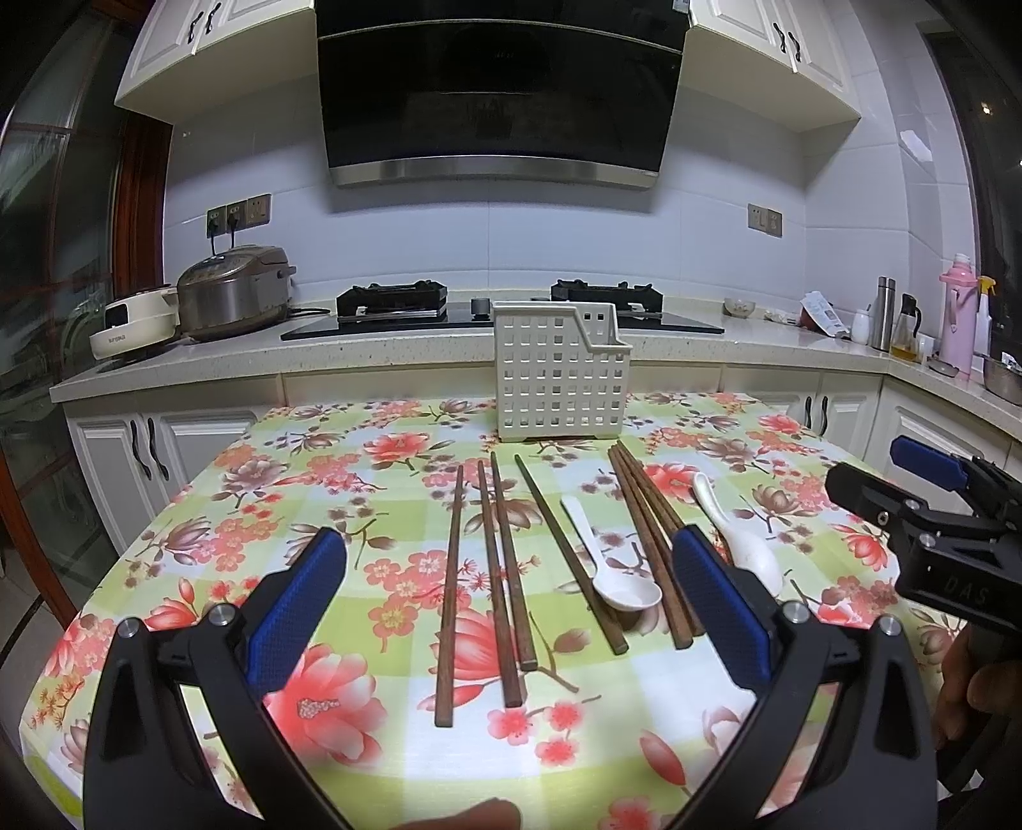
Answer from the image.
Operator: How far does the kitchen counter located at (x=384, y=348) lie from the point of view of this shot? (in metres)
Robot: 0.530 metres, roughly.
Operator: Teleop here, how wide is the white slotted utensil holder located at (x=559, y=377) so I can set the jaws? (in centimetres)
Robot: Looks like 14.5 centimetres.
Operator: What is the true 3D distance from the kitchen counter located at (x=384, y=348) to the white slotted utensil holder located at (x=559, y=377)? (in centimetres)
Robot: It comes to 26.4 centimetres.
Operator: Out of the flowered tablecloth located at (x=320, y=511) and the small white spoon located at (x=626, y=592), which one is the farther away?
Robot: It's the flowered tablecloth.
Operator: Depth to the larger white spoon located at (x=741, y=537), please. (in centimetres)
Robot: 23.8 centimetres from the camera.
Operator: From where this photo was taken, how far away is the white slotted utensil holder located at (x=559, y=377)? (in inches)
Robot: About 16.2 inches from the camera.
